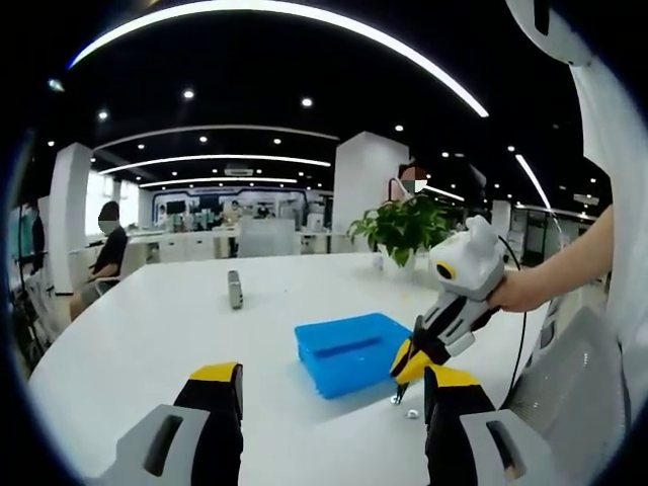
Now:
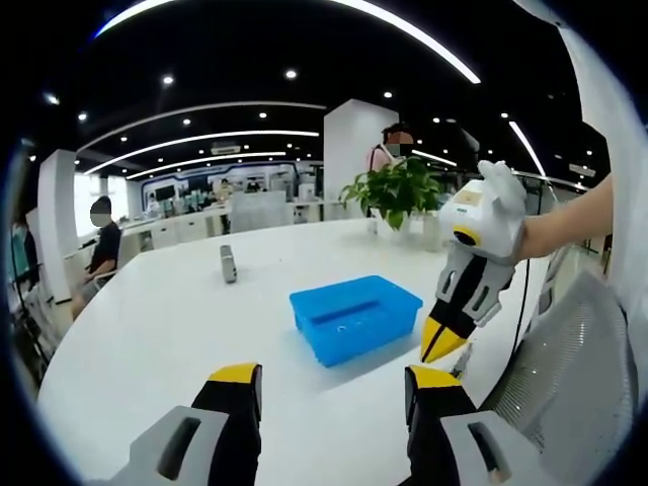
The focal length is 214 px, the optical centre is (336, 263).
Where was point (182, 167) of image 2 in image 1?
[195, 184]
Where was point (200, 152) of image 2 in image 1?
[214, 171]
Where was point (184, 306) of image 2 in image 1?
[189, 325]
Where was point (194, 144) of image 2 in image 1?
[209, 162]
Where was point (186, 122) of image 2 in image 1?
[203, 139]
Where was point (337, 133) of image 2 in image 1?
[349, 164]
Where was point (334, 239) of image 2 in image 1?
[340, 273]
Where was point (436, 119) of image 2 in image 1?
[445, 154]
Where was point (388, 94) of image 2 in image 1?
[399, 127]
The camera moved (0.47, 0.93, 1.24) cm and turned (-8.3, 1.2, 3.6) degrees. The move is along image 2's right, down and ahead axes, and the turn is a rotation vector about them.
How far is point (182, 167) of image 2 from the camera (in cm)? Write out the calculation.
Match in image 1: (195, 184)
Lens distortion: too large to triangulate
Depth ≈ 385.8 cm
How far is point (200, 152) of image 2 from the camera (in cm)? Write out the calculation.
Match in image 1: (214, 171)
Lens distortion: too large to triangulate
Depth ≈ 389.5 cm
